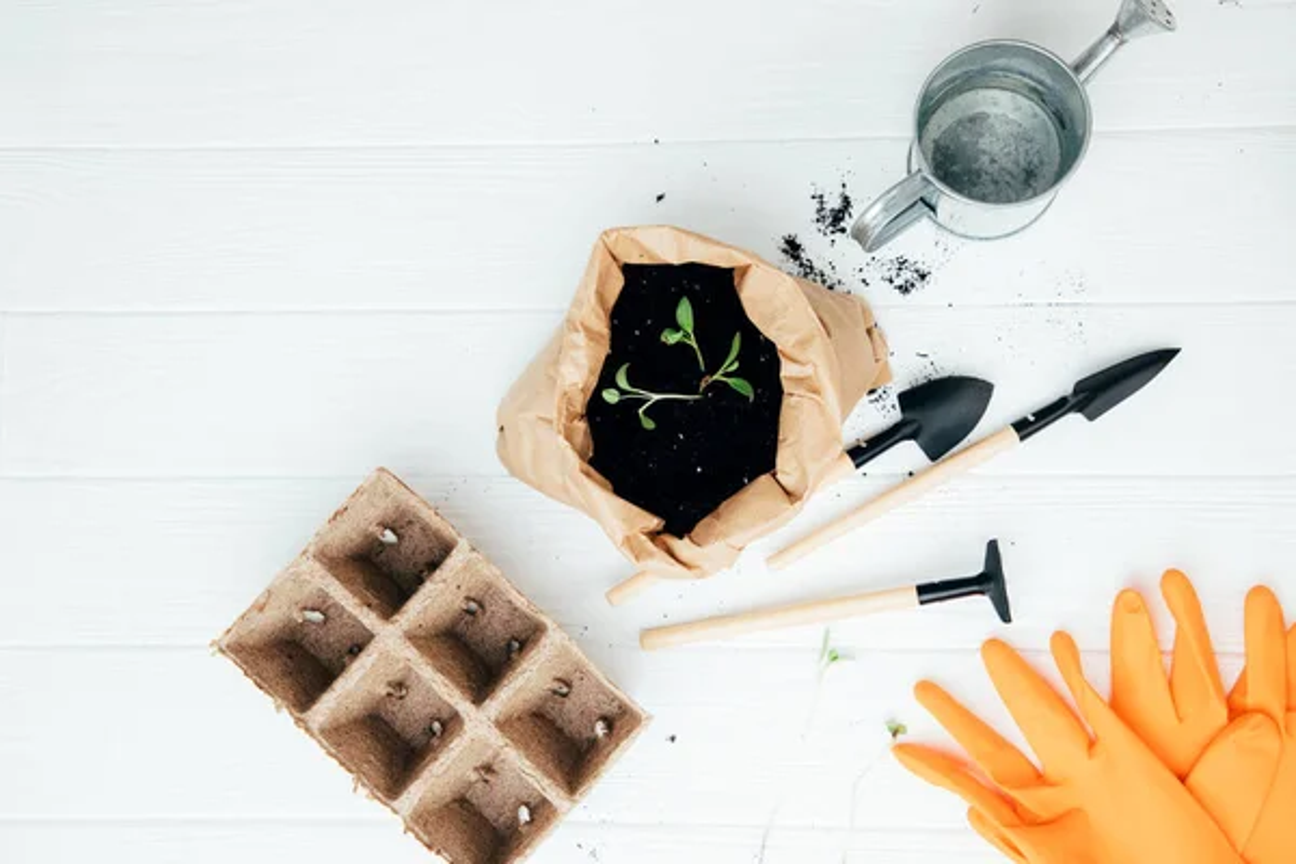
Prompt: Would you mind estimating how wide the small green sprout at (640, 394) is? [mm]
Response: roughly 25 millimeters

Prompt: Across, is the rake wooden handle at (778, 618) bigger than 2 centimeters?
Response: Nope.

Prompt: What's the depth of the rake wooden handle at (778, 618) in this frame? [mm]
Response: 860 millimeters or so.

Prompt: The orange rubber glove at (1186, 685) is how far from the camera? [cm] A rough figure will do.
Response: About 86 centimeters from the camera.

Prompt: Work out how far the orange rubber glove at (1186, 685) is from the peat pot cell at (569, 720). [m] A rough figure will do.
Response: Estimated: 0.28 meters.

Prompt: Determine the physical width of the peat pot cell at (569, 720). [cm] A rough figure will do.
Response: Around 5 centimeters across.

